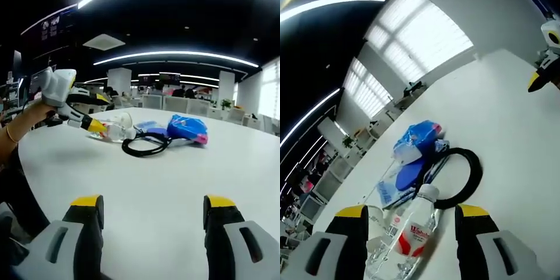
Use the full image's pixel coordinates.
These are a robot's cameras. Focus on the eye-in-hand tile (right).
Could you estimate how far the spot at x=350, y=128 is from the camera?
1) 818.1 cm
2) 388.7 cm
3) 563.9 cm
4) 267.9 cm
3
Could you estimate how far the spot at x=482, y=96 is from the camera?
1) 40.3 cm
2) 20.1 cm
1
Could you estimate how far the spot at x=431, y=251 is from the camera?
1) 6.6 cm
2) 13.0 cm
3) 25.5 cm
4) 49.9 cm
2
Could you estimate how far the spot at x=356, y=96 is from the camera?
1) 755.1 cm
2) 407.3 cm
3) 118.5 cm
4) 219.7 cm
2
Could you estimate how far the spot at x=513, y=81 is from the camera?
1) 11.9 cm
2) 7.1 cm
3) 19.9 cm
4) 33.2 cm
4
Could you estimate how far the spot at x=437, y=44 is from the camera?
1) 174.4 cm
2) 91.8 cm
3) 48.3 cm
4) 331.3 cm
1
